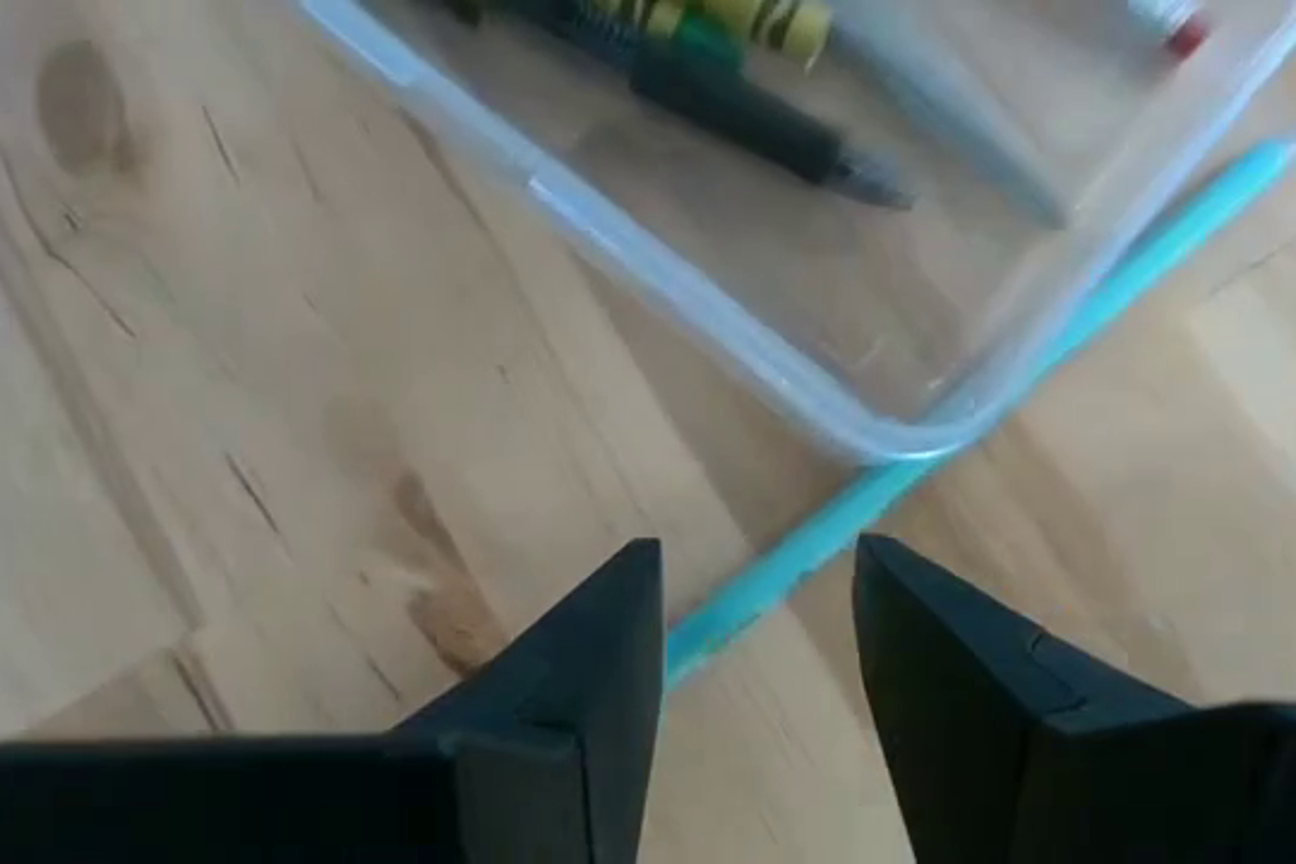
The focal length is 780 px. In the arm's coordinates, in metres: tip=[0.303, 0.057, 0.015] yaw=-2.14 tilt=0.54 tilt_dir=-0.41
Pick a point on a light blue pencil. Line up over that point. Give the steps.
Light blue pencil: at (766, 584)
Spot straight below the gripper: (756, 573)
Offset right in the picture ~ 0.001 m
Offset up in the picture ~ -0.002 m
Picture right, in the arm's axes = (cos(yaw), sin(yaw)) = (cos(-2.14), sin(-2.14)) = (-0.539, -0.842)
Picture up, in the arm's axes = (-sin(yaw), cos(yaw)) = (0.842, -0.539)
Move = offset right * picture right + offset up * picture up = 0.001 * (-0.539, -0.842) + (-0.002) * (0.842, -0.539) = (-0.002, 0.000) m
New position = tip + move = (0.303, 0.057) + (-0.002, 0.000) = (0.301, 0.057) m
Length of the move = sqrt((-0.002)**2 + 0.000**2) = 0.002 m
Lined up before the move (within 0.02 m)? 0.002 < 0.02, so yes
